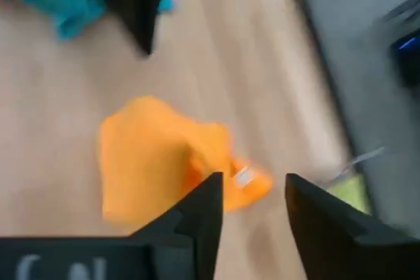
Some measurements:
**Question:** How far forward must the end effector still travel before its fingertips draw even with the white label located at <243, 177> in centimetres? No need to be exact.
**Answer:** 22

